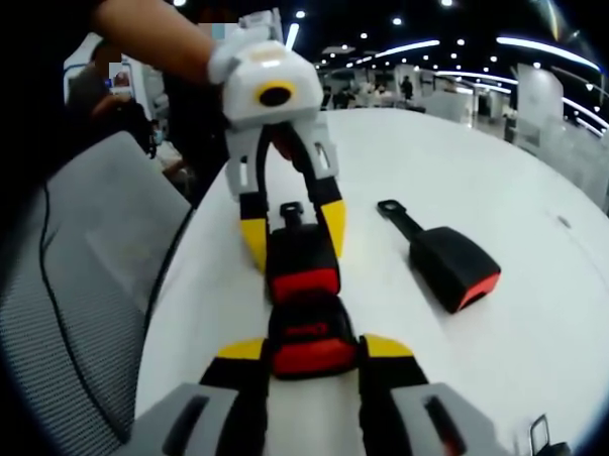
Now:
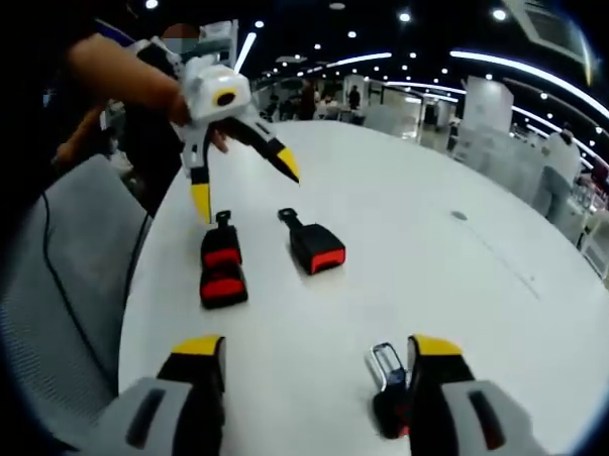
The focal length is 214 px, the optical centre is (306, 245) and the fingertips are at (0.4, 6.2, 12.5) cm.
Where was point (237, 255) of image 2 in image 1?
[335, 280]
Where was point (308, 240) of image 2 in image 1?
[447, 257]
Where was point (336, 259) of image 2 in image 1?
[489, 287]
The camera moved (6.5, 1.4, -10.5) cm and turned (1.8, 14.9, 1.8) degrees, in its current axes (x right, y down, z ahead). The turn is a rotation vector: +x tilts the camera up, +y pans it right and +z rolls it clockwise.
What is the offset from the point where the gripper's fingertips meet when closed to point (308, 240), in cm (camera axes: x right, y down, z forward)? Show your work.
Same point in image 1: (447, 257)
Lens distortion: too large to triangulate
Estimated depth ≈ 25.4 cm
Right of the camera = (x − centre x) × depth ÷ focal length = (308 − 306) × 25.4 ÷ 214 = 0.2 cm
Down from the camera = (y − centre y) × depth ÷ focal length = (240 − 245) × 25.4 ÷ 214 = -0.6 cm
Offset = (right, down, depth) − fingertips = (0.2, -0.6, 25.4) − (0.4, 6.2, 12.5) = (-0.2, -6.8, 12.9) cm
Is that point where the fingertips would close? no
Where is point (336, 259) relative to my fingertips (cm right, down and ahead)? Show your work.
Same point in image 1: (489, 287)
Lens distortion: too large to triangulate
Estimated depth ≈ 24.6 cm
Right of the camera ≈ 3.6 cm
Down from the camera ≈ 1.7 cm
Offset = (right, down, depth) − fingertips = (3.6, 1.7, 24.6) − (0.4, 6.2, 12.5) = (3.2, -4.5, 12.1) cm
Is that point where the fingertips would close? no
